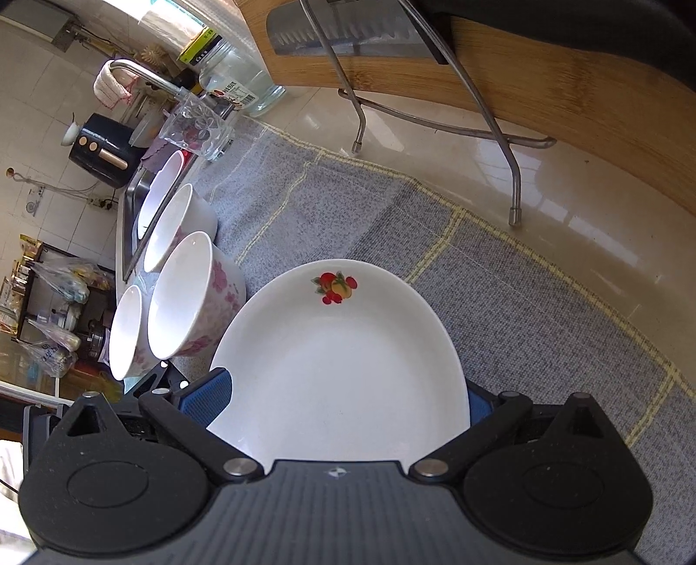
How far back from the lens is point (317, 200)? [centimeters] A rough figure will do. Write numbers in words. twenty-six centimetres
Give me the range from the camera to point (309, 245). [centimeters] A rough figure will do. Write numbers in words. twenty-four centimetres
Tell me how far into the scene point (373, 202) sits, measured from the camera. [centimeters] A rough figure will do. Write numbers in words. twenty-two centimetres
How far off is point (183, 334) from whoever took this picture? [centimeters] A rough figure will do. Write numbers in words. twenty-three centimetres
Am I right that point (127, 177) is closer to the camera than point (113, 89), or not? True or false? false
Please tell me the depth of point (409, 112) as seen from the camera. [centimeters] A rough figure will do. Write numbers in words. twenty-three centimetres
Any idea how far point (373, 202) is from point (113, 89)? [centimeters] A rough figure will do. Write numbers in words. seventy-four centimetres
